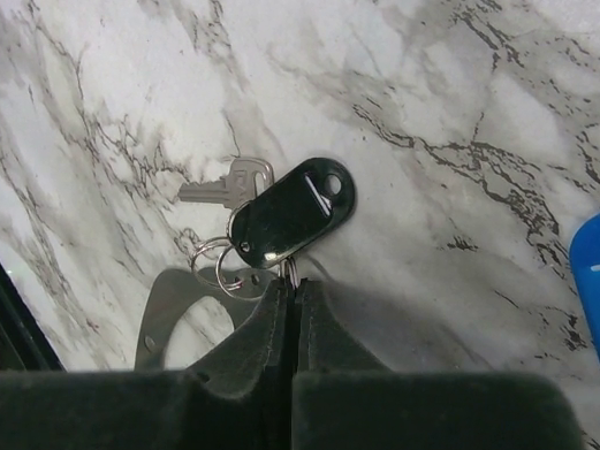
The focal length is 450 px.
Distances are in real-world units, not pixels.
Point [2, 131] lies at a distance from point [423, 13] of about 28 cm.
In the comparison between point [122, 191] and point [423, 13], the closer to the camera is point [423, 13].
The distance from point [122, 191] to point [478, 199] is 17 cm.
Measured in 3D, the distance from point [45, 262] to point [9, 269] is 7 cm.
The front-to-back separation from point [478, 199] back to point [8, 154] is 18 cm.
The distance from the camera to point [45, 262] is 30 cm.
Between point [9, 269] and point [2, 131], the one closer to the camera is point [2, 131].
